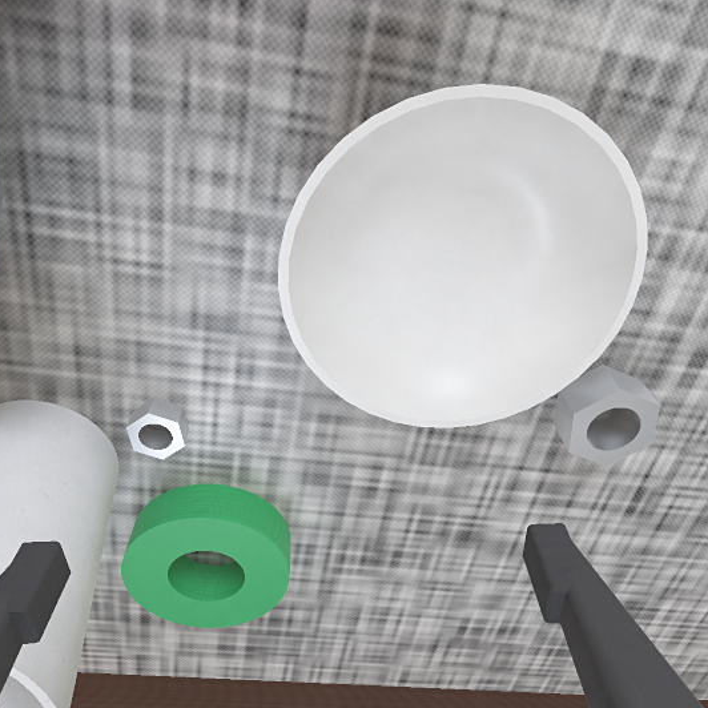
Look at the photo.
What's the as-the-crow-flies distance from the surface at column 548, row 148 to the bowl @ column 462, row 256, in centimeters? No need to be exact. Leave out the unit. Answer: 4
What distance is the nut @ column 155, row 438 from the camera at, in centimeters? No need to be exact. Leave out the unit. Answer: 24
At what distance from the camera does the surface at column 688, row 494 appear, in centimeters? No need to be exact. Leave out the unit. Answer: 28
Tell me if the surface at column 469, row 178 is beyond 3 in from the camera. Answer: Yes.
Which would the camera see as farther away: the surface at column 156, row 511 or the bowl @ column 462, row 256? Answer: surface at column 156, row 511
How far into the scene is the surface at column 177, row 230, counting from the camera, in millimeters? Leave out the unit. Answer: 200
